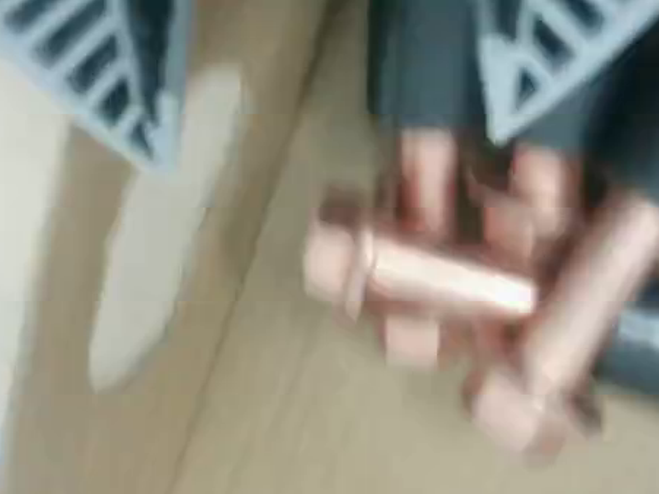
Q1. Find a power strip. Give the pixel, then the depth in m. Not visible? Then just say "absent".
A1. absent

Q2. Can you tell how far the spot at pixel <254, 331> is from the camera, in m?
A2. Relative to the camera, the spot at pixel <254, 331> sits at a depth of 0.168 metres.

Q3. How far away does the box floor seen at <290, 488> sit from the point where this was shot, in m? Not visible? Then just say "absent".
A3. The photo places the box floor seen at <290, 488> at a depth of 0.168 metres.

